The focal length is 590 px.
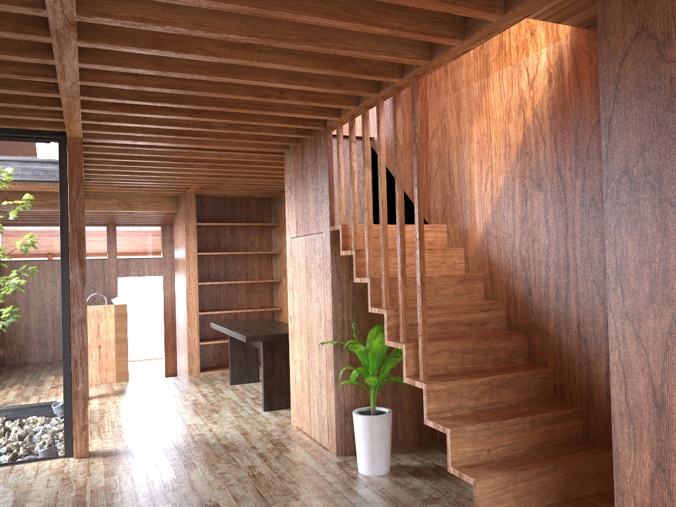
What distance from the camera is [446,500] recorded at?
323 centimetres

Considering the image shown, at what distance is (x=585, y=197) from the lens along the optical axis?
3.04 meters

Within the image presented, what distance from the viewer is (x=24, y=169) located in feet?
19.5

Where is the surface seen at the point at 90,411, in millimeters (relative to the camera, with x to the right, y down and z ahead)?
(-2452, 1474, 5575)

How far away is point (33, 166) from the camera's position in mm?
5967

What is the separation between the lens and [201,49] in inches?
105

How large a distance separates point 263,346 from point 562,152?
324cm

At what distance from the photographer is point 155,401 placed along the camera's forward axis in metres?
5.92

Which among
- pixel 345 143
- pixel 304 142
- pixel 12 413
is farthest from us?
pixel 12 413

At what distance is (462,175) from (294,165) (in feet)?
4.69

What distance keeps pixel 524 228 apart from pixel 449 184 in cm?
85

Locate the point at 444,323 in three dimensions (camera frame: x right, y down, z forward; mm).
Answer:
(576, 394, 3476)

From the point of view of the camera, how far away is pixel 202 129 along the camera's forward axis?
408 centimetres

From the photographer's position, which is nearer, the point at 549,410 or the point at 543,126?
the point at 549,410

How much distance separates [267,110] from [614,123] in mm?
2314

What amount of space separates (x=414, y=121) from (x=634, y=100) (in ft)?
4.58

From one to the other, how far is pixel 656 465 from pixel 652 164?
2.94 feet

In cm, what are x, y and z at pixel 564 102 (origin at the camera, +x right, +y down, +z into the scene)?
(117, -83, 316)

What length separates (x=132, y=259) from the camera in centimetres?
946

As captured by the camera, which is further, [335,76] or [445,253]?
[445,253]

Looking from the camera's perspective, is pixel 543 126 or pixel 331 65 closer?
pixel 331 65

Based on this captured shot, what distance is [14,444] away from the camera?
492 centimetres

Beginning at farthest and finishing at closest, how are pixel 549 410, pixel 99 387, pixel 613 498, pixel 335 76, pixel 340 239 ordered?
pixel 99 387, pixel 340 239, pixel 335 76, pixel 549 410, pixel 613 498
